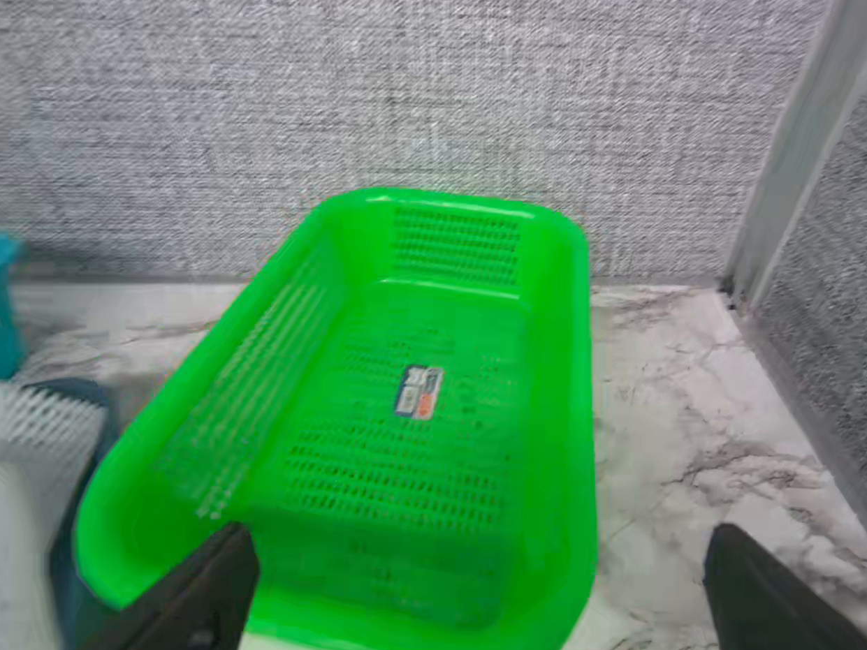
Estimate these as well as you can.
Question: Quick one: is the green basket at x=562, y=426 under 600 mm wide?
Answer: Yes.

